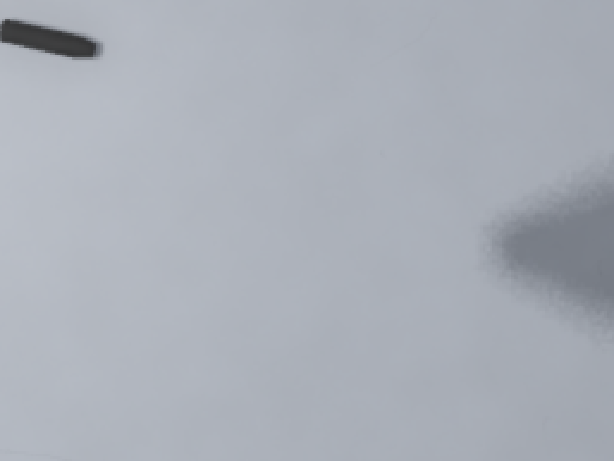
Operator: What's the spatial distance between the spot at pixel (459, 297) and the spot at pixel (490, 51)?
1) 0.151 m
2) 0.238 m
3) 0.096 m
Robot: 3
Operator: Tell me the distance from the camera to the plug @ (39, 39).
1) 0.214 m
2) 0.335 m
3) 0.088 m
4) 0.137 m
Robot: 2
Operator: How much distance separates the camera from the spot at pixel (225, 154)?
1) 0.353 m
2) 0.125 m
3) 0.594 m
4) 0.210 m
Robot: 1
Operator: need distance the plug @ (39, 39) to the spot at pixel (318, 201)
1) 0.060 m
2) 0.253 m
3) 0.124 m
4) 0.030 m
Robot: 3
